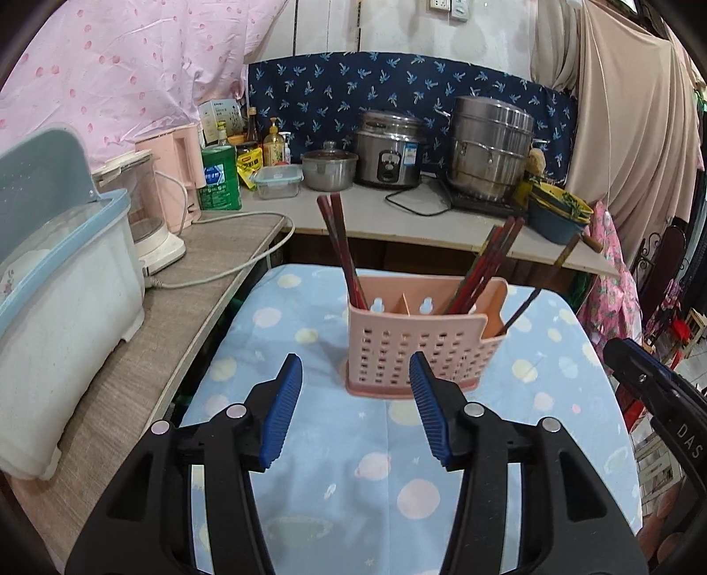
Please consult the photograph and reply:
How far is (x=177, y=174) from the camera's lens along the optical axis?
47.1cm

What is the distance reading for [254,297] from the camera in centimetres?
47.2

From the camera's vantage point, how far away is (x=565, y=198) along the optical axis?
1.957ft

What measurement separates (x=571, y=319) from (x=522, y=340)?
0.182 metres

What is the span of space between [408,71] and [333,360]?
1056mm

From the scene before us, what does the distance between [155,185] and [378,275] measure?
0.482m

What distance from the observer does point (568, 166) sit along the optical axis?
2.637 feet

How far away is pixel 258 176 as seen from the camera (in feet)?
2.442

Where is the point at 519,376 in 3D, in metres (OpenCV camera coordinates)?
(0.253, 0.137, 0.344)

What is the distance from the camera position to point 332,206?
19.8cm

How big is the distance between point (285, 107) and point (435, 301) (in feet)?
3.569

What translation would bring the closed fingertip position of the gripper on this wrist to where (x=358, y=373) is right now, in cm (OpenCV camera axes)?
(0.5, 6.6, 17.5)

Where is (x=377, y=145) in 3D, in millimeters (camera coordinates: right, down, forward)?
(71, -444, 772)

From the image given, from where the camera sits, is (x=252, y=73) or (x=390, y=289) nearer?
(x=390, y=289)

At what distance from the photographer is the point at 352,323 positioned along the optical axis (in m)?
0.258

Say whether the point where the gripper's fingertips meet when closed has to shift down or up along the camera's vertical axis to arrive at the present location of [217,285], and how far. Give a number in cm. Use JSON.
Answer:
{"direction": "up", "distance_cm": 3.7}

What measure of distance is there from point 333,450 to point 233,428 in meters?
0.247

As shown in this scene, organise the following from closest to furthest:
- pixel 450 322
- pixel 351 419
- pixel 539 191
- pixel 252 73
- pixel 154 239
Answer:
pixel 450 322 → pixel 351 419 → pixel 154 239 → pixel 539 191 → pixel 252 73

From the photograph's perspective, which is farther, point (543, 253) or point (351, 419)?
point (543, 253)

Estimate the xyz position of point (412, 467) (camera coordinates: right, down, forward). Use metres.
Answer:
(0.064, 0.202, 0.251)

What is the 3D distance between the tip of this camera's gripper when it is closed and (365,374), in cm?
18.8

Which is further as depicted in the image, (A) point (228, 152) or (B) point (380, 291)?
(A) point (228, 152)

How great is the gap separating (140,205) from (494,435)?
0.668 meters

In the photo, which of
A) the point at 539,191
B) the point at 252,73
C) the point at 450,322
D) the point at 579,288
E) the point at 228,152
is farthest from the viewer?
the point at 252,73

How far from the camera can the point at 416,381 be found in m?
0.110

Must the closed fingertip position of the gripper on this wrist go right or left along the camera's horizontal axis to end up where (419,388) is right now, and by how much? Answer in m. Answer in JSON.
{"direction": "right", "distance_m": 0.027}

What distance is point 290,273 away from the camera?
0.539 metres
